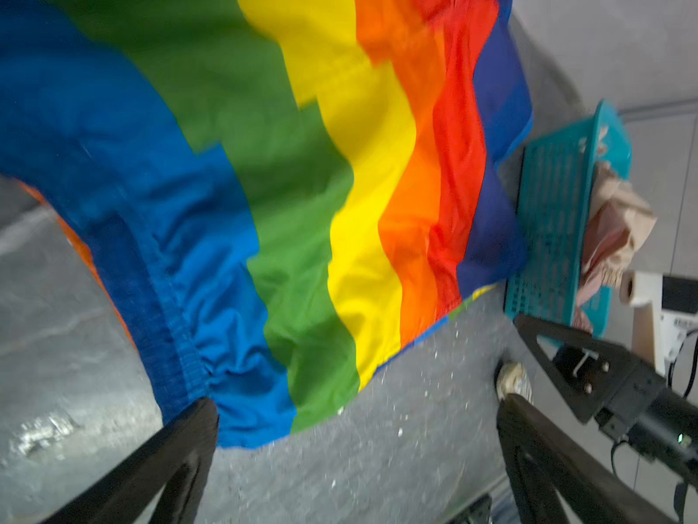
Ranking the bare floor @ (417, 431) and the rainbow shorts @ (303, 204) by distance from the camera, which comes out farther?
bare floor
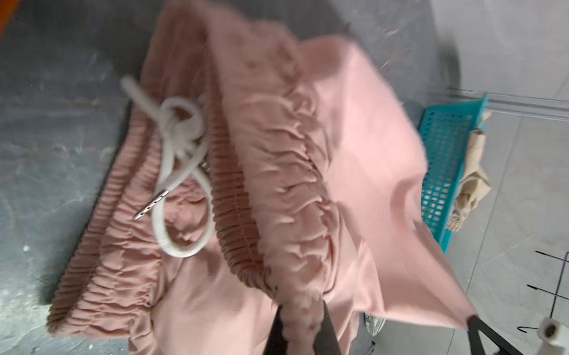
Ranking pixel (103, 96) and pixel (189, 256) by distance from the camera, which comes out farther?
pixel (189, 256)
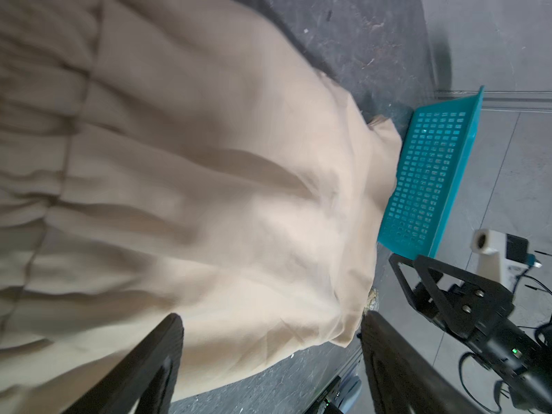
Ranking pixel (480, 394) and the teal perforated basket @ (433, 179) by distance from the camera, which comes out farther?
pixel (480, 394)
